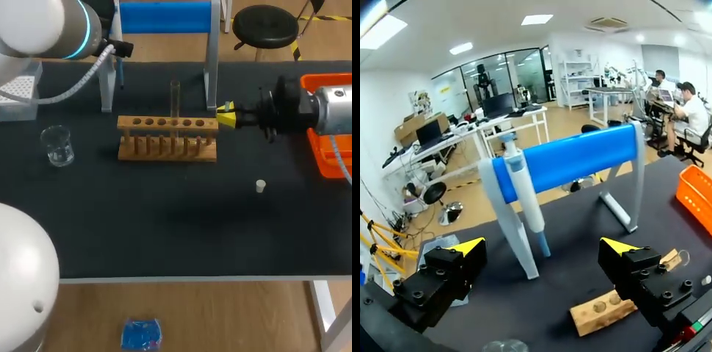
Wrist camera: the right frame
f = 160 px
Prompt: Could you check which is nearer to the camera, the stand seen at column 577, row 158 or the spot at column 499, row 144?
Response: the stand seen at column 577, row 158

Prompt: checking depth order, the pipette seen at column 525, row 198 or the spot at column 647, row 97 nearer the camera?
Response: the pipette seen at column 525, row 198

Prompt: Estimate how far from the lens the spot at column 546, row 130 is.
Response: approx. 5.9 feet

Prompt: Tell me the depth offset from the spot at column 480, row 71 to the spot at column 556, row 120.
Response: approx. 3.7 feet

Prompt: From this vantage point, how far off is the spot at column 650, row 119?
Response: approx. 6.7 feet

